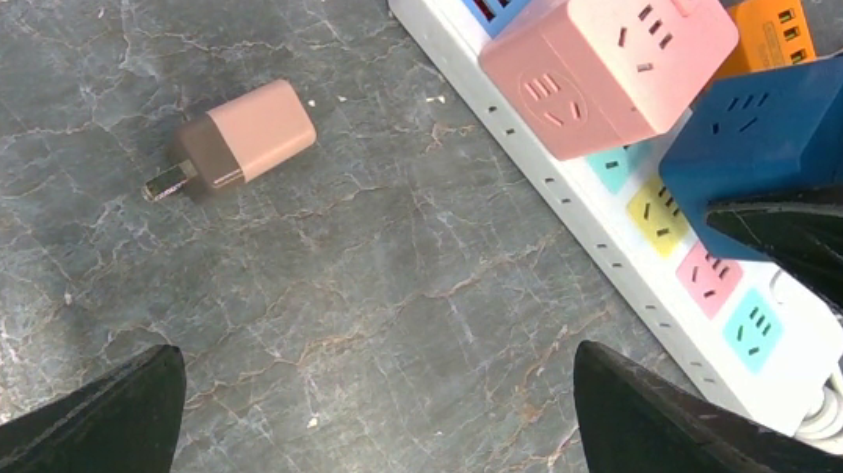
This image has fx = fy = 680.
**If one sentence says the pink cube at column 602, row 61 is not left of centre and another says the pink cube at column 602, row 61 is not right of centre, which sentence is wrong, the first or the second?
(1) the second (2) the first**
1

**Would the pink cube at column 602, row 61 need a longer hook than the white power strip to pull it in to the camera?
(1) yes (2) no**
2

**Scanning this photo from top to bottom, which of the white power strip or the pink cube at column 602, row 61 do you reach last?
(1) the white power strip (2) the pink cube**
1

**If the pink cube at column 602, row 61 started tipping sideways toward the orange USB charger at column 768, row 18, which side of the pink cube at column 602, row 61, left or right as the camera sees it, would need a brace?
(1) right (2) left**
1

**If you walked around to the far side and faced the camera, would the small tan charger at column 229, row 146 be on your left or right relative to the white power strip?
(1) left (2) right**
2

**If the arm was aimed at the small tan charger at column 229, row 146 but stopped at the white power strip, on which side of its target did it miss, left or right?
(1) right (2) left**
1

